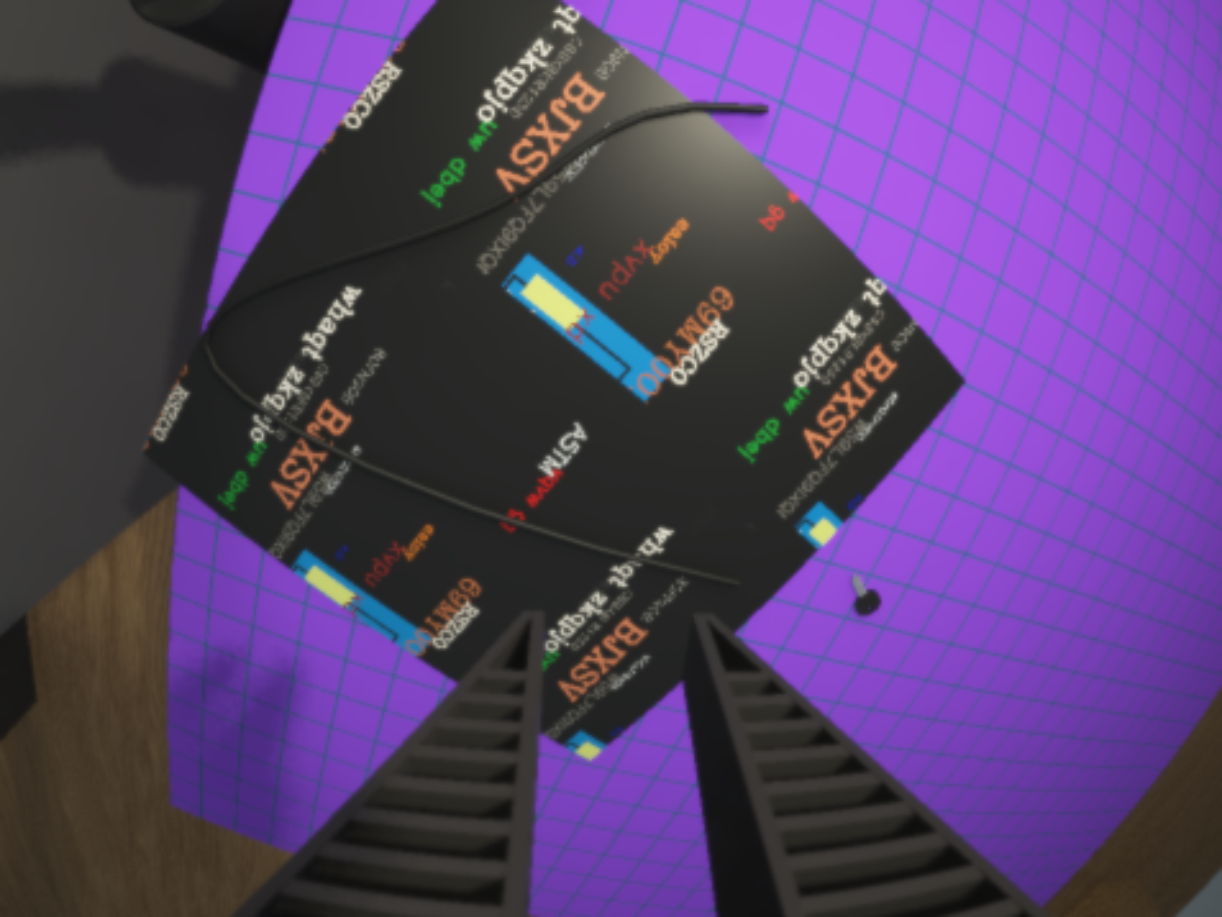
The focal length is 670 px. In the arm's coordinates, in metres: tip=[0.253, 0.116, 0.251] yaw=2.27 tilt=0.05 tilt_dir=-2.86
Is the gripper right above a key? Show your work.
Key: pixel (864, 598)
Where the gripper would land: (571, 343)
Error right in the image ≈ 0.211 m
Error up in the image ≈ -0.168 m
Image right, in the arm's axes = (cos(yaw), sin(yaw)) = (cos(2.27), sin(2.27)) = (-0.644, 0.765)
Image up, in the arm's axes = (-sin(yaw), cos(yaw)) = (-0.765, -0.644)
Move = error right * image right + error up * image up = 0.211 * (-0.644, 0.765) + (-0.168) * (-0.765, -0.644) = (-0.007, 0.270) m
New position = tip + move = (0.253, 0.116) + (-0.007, 0.270) = (0.246, 0.386) m
Length of the move = sqrt((-0.007)^2 + 0.270^2) = 0.270 m
Lined up (within 0.02 m)? 0.270 >= 0.02, so no
